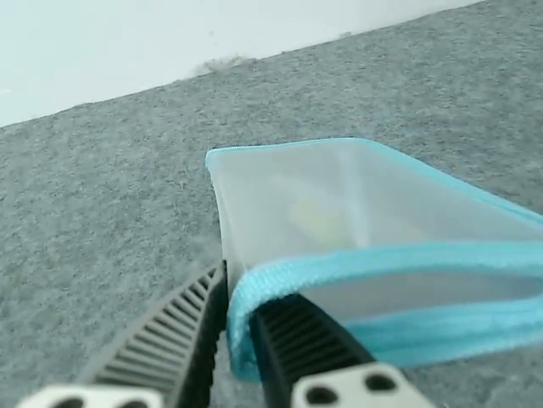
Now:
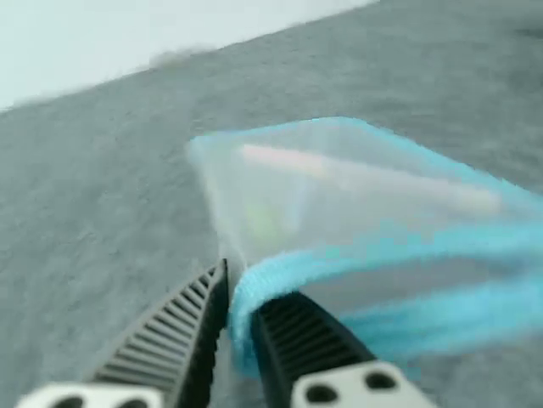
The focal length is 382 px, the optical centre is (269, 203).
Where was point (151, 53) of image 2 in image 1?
[199, 61]
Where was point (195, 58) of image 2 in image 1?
[241, 66]
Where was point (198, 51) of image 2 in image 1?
[245, 59]
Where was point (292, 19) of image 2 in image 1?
[342, 29]
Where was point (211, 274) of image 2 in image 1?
on the gripper
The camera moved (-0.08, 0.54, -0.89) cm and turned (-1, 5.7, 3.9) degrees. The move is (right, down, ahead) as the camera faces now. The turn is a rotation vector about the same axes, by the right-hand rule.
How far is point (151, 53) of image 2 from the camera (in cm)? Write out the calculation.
Match in image 1: (199, 61)
Lens distortion: small
Corrected for the turn = (199, 61) rotated by (1, -5.7, -3.9) degrees = (148, 56)
Parallax in x = 148 - 151 = -3 px, too small to triangulate
Depth ≈ 38.1 cm
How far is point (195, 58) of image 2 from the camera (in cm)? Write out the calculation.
Match in image 1: (241, 66)
Lens distortion: small
Corrected for the turn = (241, 66) rotated by (1, -5.7, -3.9) degrees = (192, 60)
Parallax in x = 192 - 195 = -3 px, too small to triangulate
Depth ≈ 39.0 cm
